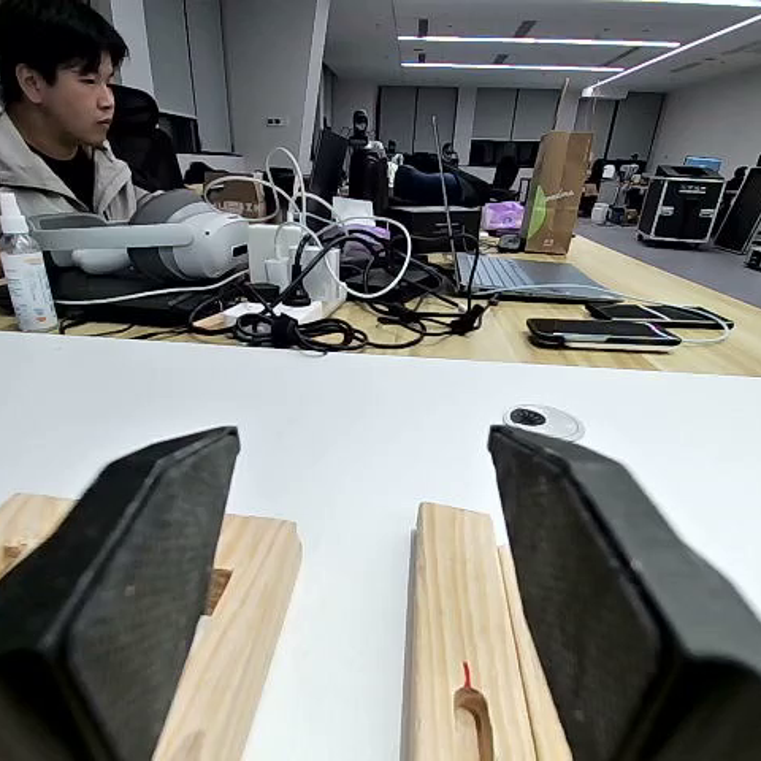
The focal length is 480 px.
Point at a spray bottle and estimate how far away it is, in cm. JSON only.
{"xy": [22, 262], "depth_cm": 51.0}
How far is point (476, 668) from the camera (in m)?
0.161
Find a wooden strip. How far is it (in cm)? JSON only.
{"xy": [463, 720], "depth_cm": 15.2}
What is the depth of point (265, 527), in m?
0.215
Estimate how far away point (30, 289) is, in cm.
52.0
